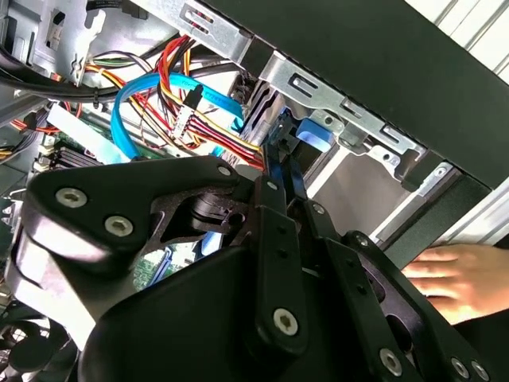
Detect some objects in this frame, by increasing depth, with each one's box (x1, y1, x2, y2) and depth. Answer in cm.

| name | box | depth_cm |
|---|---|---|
| blue flat cable | [111, 73, 243, 159] | 11.8 |
| blue plastic latch | [296, 119, 335, 153] | 14.4 |
| black cable | [0, 45, 118, 103] | 18.6 |
| black cable | [95, 52, 224, 72] | 21.2 |
| black cable | [190, 62, 242, 78] | 21.3 |
| green circuit board | [55, 120, 163, 159] | 29.7 |

